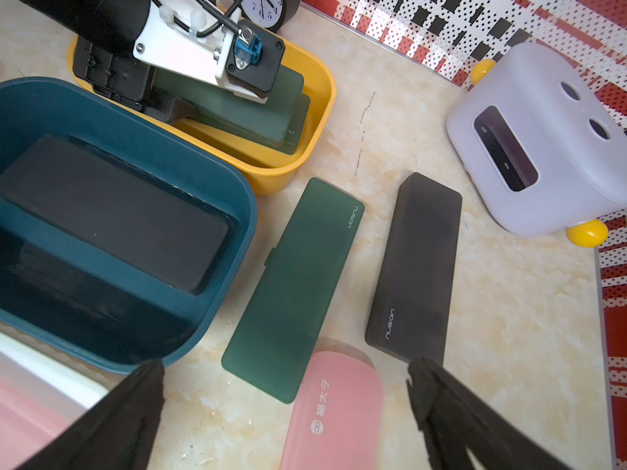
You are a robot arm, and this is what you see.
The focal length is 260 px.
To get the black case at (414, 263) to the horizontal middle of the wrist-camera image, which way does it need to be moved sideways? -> left
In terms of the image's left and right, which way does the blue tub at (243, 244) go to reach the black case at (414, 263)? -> right
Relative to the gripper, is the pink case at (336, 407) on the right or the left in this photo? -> right
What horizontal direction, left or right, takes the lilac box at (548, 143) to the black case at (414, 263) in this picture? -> left
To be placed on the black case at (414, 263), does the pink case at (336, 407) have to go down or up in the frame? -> up
